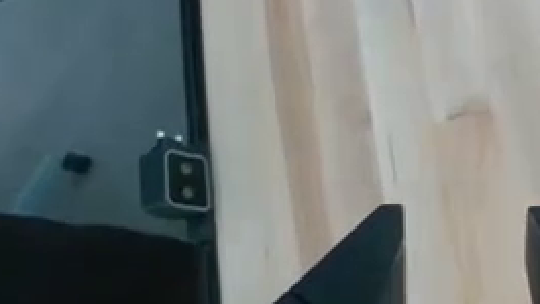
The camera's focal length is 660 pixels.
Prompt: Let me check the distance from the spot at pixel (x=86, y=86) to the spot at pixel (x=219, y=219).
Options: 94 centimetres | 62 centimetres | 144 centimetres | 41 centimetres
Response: 144 centimetres

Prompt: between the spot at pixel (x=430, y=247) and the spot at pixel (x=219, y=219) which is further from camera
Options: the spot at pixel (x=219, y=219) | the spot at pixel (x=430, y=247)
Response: the spot at pixel (x=219, y=219)

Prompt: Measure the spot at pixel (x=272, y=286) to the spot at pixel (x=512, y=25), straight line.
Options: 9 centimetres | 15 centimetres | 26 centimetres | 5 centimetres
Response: 26 centimetres

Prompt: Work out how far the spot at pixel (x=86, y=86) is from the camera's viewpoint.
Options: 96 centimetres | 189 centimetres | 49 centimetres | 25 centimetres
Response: 189 centimetres

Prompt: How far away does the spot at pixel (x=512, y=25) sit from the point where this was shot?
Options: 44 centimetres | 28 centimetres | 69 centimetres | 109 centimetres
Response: 44 centimetres

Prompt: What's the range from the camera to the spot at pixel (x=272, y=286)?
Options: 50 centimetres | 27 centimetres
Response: 50 centimetres

